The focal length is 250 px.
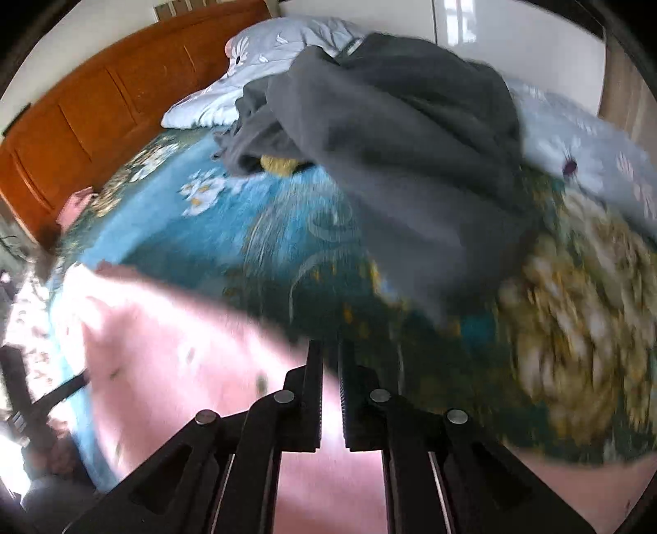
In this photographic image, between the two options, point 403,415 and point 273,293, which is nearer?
point 403,415

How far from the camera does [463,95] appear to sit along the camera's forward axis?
21.0 centimetres

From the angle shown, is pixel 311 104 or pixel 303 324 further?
pixel 303 324

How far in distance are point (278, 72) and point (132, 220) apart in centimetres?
64.0

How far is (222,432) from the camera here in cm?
6.3

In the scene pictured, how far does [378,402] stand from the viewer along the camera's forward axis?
73 millimetres

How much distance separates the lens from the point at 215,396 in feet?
0.55

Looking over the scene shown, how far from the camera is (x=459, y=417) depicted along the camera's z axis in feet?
0.21

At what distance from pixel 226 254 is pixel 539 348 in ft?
1.15

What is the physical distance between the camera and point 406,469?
0.05m

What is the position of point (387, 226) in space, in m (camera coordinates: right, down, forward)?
(0.044, -0.040, 0.178)

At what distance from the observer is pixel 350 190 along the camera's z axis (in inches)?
7.07

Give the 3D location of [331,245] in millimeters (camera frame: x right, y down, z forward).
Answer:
(4, -37, 265)

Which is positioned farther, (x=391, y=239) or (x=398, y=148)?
(x=391, y=239)

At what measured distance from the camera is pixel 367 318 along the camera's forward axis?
0.21 m

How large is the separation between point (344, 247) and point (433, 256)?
114mm

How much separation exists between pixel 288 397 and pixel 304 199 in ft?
0.94

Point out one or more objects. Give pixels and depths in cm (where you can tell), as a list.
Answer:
- yellow garment [279,163]: 33.0 cm
- wooden headboard [82,106]
- pink trousers [173,357]: 19.0 cm
